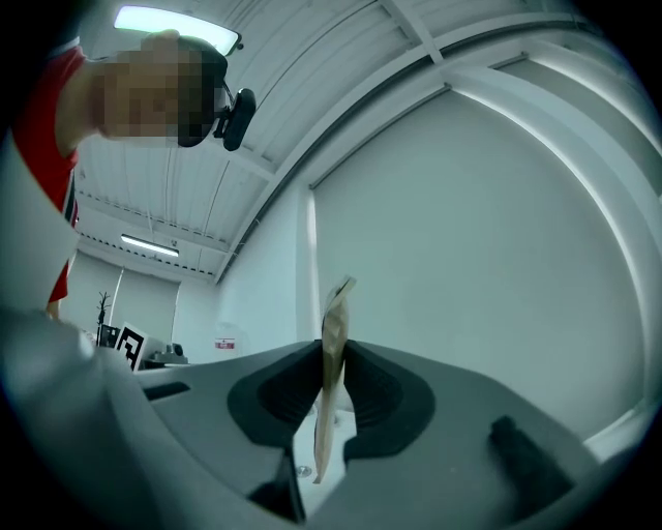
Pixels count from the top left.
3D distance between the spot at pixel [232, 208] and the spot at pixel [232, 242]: 0.64m
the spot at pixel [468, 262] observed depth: 0.47m
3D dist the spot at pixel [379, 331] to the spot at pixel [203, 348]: 4.14m
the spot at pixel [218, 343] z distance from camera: 1.18m
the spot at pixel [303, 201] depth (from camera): 1.29m
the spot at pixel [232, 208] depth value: 1.89m
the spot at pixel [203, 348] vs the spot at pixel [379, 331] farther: the spot at pixel [203, 348]
